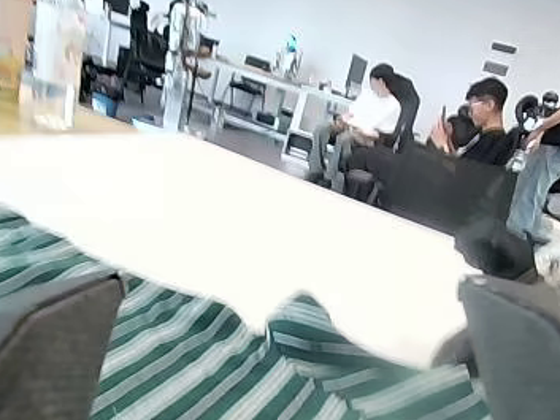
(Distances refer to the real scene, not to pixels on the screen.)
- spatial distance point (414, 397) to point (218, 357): 11.6 cm
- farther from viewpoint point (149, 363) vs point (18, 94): point (18, 94)
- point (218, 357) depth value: 26.0 cm
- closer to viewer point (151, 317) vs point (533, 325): point (533, 325)
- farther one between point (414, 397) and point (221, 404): point (414, 397)
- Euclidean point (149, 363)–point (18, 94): 57.9 cm
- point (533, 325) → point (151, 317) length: 24.4 cm
